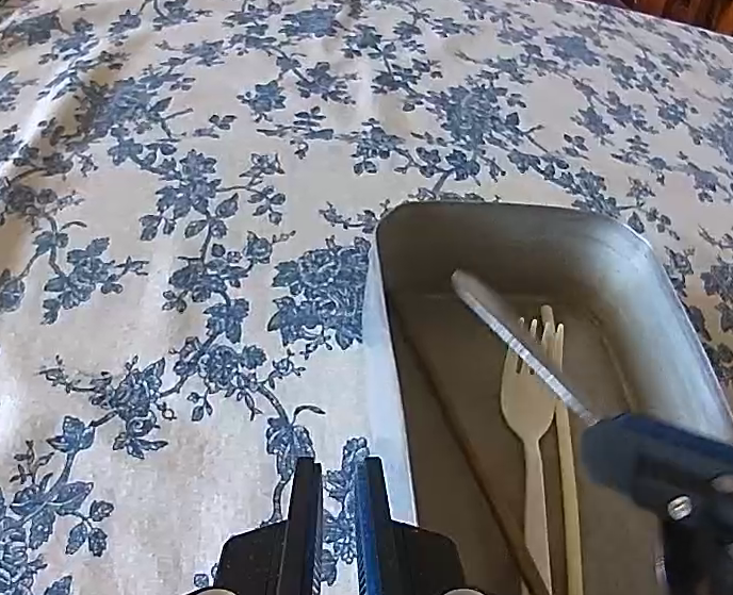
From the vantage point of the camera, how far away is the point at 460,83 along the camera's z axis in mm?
459

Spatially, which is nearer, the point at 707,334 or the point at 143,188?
the point at 707,334

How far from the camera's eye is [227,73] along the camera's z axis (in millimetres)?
427

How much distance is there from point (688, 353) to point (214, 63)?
36.7cm

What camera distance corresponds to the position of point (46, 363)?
24.8cm

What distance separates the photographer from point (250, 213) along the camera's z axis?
1.078 ft

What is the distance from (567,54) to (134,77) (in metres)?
0.359

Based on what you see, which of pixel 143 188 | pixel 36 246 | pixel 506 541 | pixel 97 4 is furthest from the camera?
pixel 97 4

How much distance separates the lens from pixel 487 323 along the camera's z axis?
28.4 centimetres

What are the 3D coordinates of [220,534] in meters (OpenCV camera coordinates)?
(-0.050, 0.081, 0.210)

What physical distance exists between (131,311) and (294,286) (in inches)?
2.92

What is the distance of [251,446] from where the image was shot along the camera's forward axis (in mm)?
237

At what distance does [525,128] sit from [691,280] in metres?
0.155

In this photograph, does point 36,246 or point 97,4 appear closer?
point 36,246

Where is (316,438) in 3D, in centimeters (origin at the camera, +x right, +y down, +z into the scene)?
(-1.8, 5.3, 24.3)

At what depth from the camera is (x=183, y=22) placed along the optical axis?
0.489 metres

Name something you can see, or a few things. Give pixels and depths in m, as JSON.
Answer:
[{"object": "fork", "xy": [528, 412], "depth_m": 0.253}, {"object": "spoon handle", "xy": [512, 337], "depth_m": 0.269}]

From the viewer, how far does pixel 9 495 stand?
20.5cm
